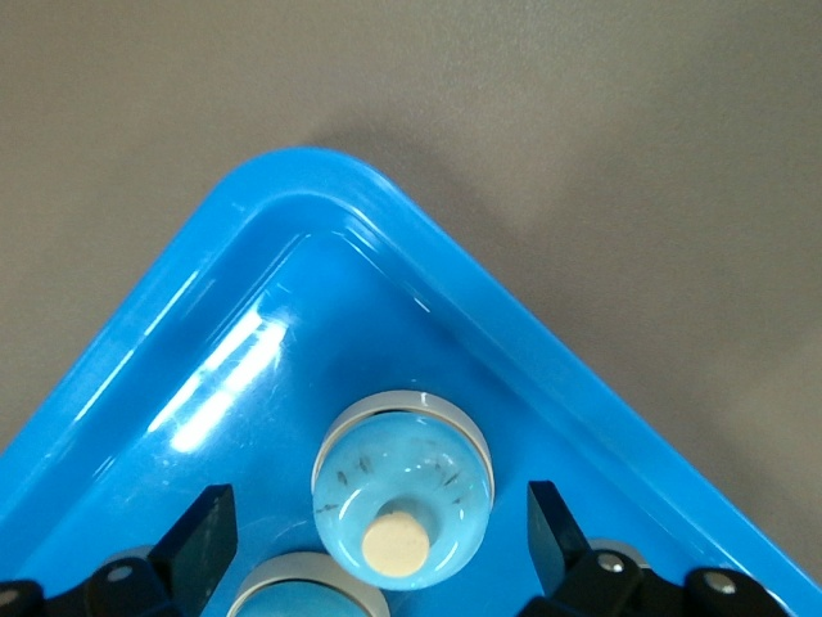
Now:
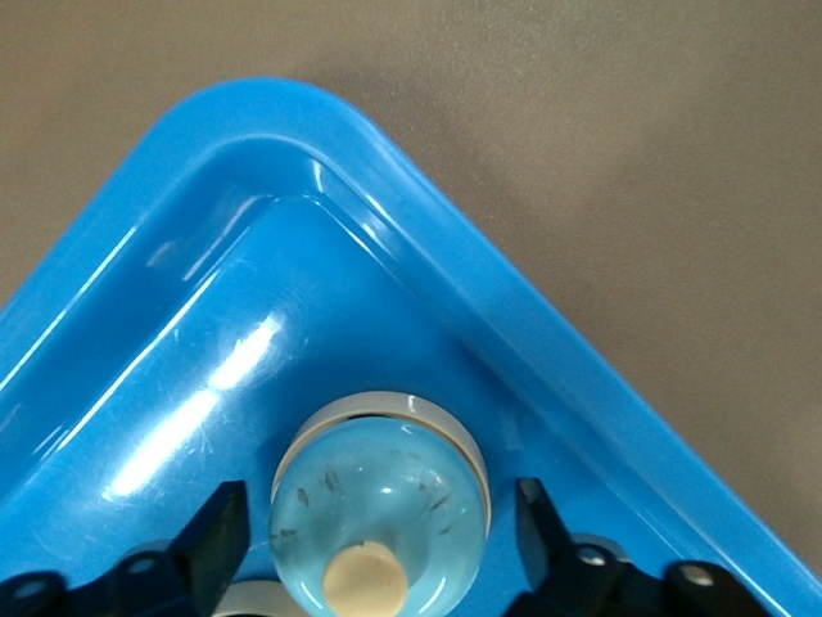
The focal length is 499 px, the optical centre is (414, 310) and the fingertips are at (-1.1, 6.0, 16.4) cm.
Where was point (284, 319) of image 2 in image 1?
[316, 332]
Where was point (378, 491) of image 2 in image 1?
[402, 471]
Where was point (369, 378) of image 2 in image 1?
[389, 379]
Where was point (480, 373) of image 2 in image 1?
[481, 371]
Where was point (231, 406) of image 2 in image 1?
[274, 407]
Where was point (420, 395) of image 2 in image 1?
[431, 392]
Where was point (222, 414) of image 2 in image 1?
[267, 413]
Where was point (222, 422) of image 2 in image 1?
[267, 420]
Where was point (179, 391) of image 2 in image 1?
[230, 395]
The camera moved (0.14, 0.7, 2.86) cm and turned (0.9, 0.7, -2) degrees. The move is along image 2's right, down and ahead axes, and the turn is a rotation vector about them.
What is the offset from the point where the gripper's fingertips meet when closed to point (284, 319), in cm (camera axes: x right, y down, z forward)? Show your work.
Match in image 1: (316, 332)
Lens distortion: small
With the camera's turn undone = (316, 332) rotated by (-0.9, -0.7, 2) degrees = (309, 336)
Disparity in x = 309 - 284 = 25 px
Pixels from centre = 309 - 414 = -105 px
Depth = (focal length × move right - pixels from centre × move ahead) / disparity = (499 × 0.14 - (-105) × 2.86) / 25 = (69.86 - (-300.3)) / 25 = 370.16 / 25 = 14.8 cm
Right of the camera = (x - centre x) × depth / focal length = (284 - 414) × 14.8 / 499 = -3.9 cm
Down from the camera = (y - centre y) × depth / focal length = (319 - 310) × 14.8 / 499 = 0.3 cm
Offset = (right, down, depth) - fingertips = (-3.9, 0.3, 14.8) - (-1.1, 6.0, 16.4) = (-2.8, -5.7, -1.6) cm
Is that point where the fingertips would close? no
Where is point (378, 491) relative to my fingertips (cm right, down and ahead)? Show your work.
Match in image 1: (402, 471)
Lens distortion: small
With the camera's turn undone = (402, 471) rotated by (-0.9, -0.7, 2) degrees = (390, 479)
Disparity in x = 390 - 378 = 12 px
Pixels from centre = 390 - 414 = -24 px
Depth = (focal length × move right - pixels from centre × move ahead) / disparity = (499 × 0.14 - (-24) × 2.86) / 12 = (69.86 - (-68.64)) / 12 = 138.5 / 12 = 11.5 cm
Right of the camera = (x - centre x) × depth / focal length = (378 - 414) × 11.5 / 499 = -0.8 cm
Down from the camera = (y - centre y) × depth / focal length = (491 - 310) × 11.5 / 499 = 4.2 cm
Offset = (right, down, depth) - fingertips = (-0.8, 4.2, 11.5) - (-1.1, 6.0, 16.4) = (0.3, -1.8, -4.9) cm
Is that point where the fingertips would close? no
